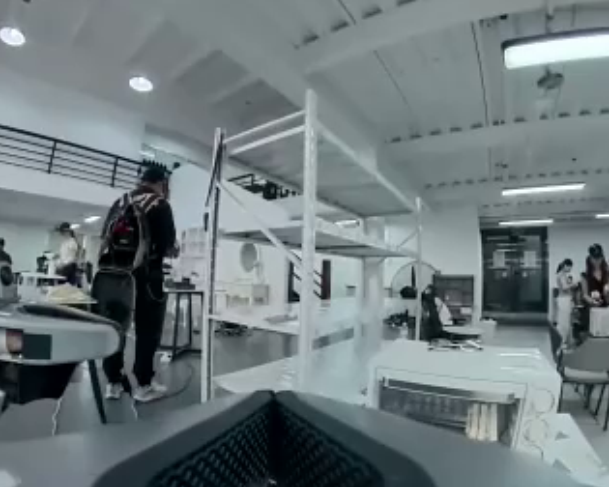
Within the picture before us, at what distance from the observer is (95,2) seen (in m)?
2.479

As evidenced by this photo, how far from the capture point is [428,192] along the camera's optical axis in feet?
17.083

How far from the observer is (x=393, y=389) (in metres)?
0.663

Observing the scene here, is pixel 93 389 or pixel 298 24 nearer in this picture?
pixel 93 389

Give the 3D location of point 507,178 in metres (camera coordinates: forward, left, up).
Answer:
(4.428, -3.454, 1.105)

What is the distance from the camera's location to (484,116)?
9.013 ft

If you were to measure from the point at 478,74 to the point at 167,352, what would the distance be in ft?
13.021

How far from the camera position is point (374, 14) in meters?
1.634

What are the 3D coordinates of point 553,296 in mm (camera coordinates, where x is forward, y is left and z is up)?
(4653, -4775, -976)

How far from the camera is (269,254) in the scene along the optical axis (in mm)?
5018

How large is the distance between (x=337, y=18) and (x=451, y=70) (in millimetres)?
1086

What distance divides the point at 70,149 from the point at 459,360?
734.5 cm

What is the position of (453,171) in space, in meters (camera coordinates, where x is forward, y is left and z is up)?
(4.388, -2.386, 1.160)

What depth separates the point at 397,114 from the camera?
115.19 inches

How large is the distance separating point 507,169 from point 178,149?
7012mm

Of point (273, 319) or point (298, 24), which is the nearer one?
point (273, 319)

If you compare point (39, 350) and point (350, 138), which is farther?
point (350, 138)

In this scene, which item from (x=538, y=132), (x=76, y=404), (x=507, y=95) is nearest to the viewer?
(x=76, y=404)

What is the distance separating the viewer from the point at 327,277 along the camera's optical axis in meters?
5.847

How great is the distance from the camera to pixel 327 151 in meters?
1.416

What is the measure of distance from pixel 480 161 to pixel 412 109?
5.996 feet

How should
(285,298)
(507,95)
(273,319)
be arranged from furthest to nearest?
(285,298)
(507,95)
(273,319)

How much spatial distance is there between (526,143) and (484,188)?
1.672 m
